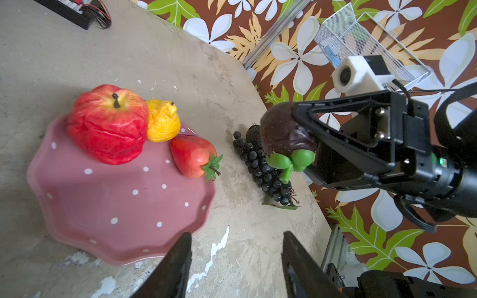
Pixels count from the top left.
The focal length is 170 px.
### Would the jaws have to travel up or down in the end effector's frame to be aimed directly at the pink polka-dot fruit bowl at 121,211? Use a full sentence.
In the end effector's frame, pointing straight at the pink polka-dot fruit bowl at 121,211 requires the gripper to move down.

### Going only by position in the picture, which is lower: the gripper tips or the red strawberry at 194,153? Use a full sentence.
The gripper tips are lower in the picture.

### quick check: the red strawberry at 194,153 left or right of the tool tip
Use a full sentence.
Aligning the TCP with the red strawberry at 194,153 requires a shift to the left.

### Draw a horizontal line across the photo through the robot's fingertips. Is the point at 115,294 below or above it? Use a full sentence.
In the photo, the point at 115,294 is below the robot's fingertips.

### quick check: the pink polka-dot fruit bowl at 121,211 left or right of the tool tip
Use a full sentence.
Aligning the TCP with the pink polka-dot fruit bowl at 121,211 requires a shift to the left.

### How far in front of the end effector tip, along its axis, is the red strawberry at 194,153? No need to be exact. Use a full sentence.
The along-axis distance from the fingertips to the red strawberry at 194,153 works out to 14 centimeters.

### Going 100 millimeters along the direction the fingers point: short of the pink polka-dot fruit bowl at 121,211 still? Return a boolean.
false

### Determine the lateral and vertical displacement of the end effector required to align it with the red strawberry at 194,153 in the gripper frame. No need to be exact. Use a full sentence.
In the gripper frame, pointing the fingers straight at the red strawberry at 194,153 calls for a shift of 6 centimeters to the left and 2 centimeters down.

